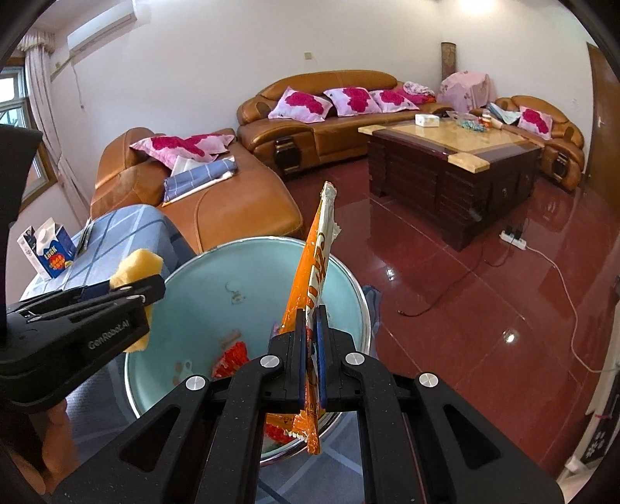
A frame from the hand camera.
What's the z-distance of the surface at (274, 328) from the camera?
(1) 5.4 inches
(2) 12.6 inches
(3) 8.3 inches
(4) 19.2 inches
(2)
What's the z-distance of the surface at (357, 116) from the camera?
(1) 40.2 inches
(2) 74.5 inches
(2)
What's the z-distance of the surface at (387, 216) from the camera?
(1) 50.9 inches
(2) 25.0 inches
(1)
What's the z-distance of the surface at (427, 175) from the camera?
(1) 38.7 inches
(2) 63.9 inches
(1)
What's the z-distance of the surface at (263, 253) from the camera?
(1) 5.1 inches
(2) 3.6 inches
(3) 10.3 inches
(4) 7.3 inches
(3)
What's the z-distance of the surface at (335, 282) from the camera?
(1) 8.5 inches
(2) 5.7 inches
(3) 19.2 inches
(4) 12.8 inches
(1)
